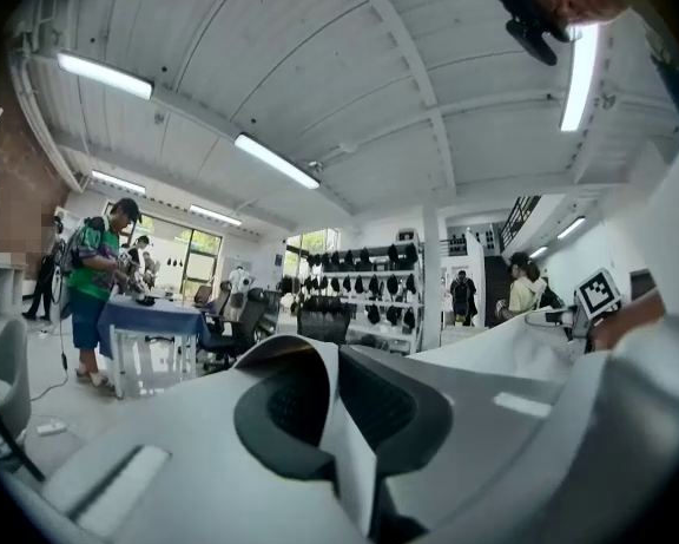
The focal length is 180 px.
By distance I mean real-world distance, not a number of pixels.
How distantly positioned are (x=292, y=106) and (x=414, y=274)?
2.372 meters

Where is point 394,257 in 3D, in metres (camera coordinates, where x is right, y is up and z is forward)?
(0.743, 0.188, 2.341)

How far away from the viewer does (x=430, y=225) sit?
103.04 inches

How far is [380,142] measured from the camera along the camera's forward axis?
180.9 cm

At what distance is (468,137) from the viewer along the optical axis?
1.465 meters

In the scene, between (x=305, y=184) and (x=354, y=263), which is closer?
(x=305, y=184)

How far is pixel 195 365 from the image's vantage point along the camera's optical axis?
1.244 metres

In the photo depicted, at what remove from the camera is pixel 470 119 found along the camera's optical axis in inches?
48.42

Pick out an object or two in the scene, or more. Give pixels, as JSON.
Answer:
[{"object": "green shirt", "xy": [92, 280]}, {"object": "blue-covered table", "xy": [156, 315]}]

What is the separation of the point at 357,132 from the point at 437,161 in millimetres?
1176

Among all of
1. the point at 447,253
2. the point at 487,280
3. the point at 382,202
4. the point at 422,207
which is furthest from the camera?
the point at 447,253

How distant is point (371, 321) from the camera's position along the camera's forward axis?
2.379 meters

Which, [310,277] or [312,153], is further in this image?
[310,277]

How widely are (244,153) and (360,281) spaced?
2506 millimetres

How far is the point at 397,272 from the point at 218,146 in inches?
118.88

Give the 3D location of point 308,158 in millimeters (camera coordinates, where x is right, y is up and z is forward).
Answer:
(-431, 1560, 2155)

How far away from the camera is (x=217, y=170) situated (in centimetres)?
231.2

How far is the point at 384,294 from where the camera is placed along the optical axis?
2.426m
